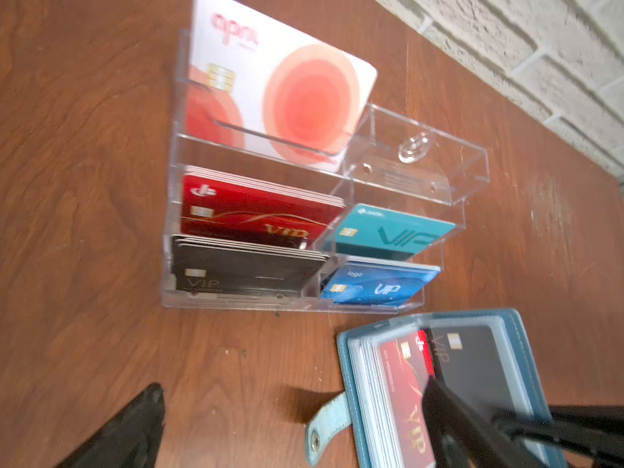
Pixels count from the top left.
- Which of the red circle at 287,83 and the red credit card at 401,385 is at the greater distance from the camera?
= red credit card
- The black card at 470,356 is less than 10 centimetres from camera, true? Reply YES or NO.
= NO
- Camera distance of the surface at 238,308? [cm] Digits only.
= 18.4
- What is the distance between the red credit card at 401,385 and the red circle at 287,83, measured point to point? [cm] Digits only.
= 20.5
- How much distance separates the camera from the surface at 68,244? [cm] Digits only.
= 14.9
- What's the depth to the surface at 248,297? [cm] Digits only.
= 18.7
